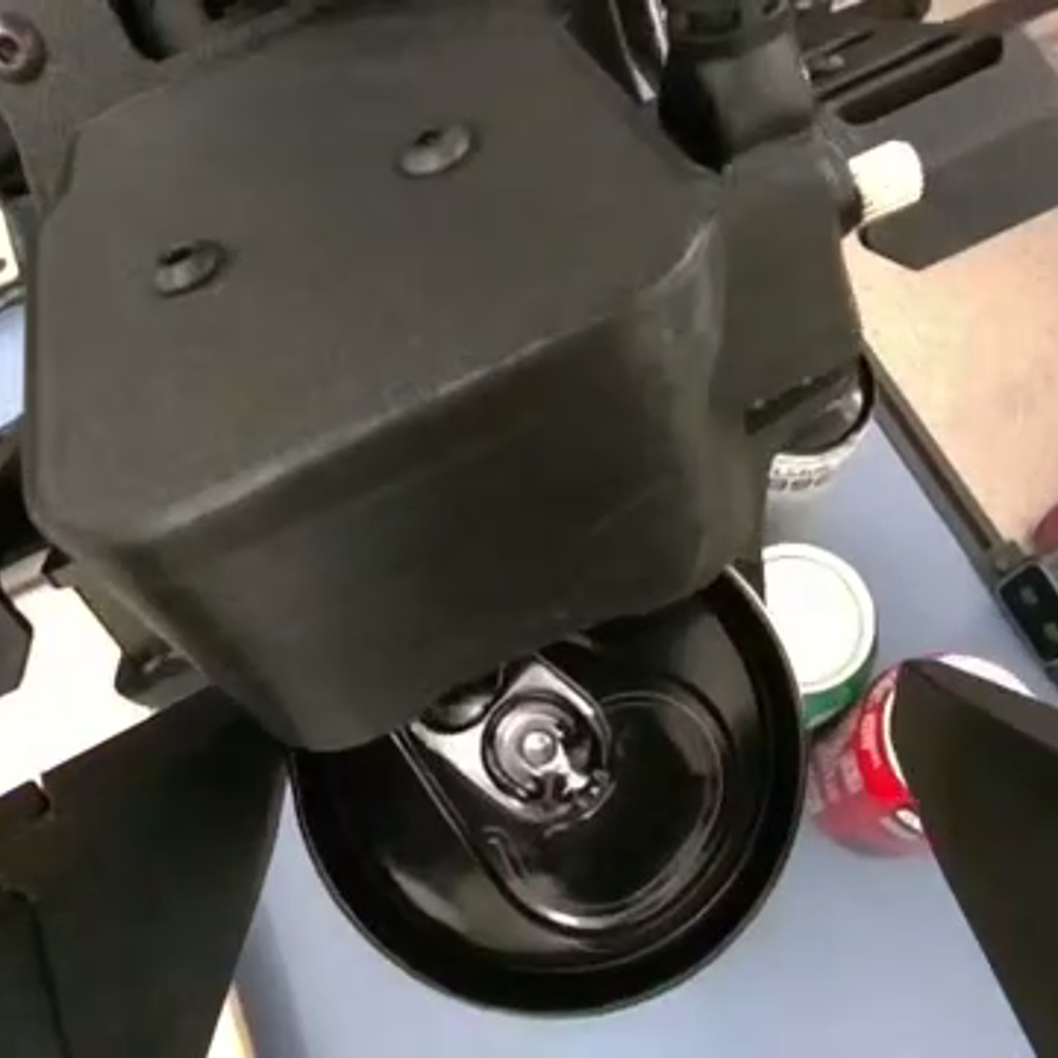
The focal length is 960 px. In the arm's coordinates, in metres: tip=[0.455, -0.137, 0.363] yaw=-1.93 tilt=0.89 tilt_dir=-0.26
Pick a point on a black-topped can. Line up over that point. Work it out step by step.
Black-topped can: at (556, 771)
Where the gripper would land: (593, 704)
Gap right in the image ≈ -0.004 m
Gap up in the image ≈ -0.008 m
Image right, in the arm's axes = (cos(yaw), sin(yaw)) = (cos(-1.93), sin(-1.93)) = (-0.352, -0.936)
Image up, in the arm's axes = (-sin(yaw), cos(yaw)) = (0.936, -0.352)
Move = gap right * image right + gap up * image up = -0.004 * (-0.352, -0.936) + (-0.008) * (0.936, -0.352) = (-0.006, 0.007) m
New position = tip + move = (0.455, -0.137) + (-0.006, 0.007) = (0.449, -0.130) m
Distance to move = sqrt((-0.006)^2 + 0.007^2) = 0.009 m
Lined up to begin with (within 0.02 m)? 0.009 < 0.02, so yes
